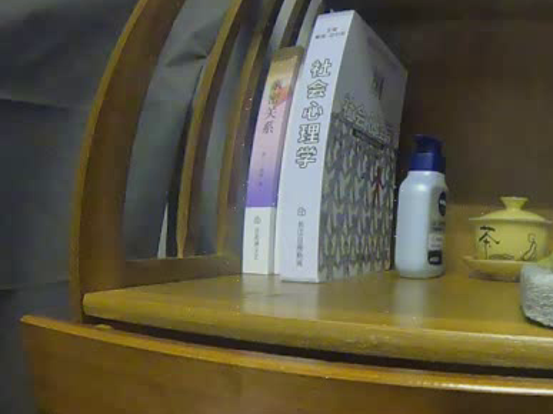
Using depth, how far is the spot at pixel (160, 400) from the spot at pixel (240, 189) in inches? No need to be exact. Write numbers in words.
ten inches
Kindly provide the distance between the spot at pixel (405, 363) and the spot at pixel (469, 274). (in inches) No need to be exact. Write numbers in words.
eleven inches
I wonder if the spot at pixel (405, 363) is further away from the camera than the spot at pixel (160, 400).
no
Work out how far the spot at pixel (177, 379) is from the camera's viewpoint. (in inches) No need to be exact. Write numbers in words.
seven inches
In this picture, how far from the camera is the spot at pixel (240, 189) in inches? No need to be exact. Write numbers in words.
seventeen inches
